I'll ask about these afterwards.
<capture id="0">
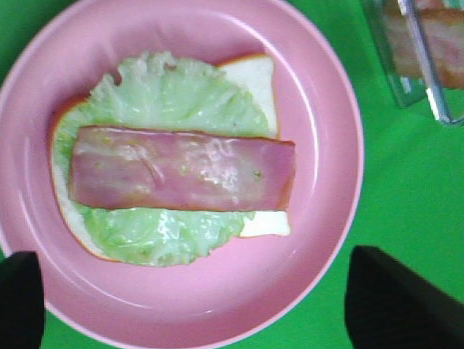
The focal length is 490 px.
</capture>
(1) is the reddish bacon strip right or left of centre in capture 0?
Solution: Left
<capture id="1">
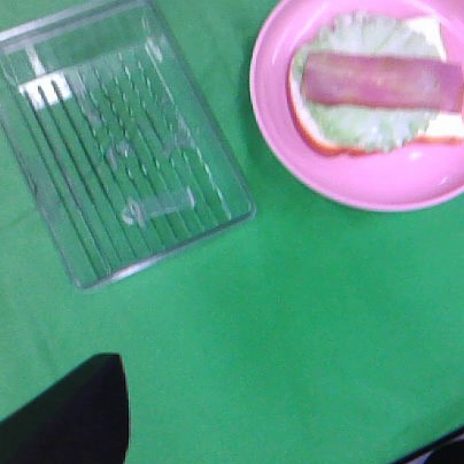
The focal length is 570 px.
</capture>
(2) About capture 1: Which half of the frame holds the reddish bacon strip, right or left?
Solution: Right
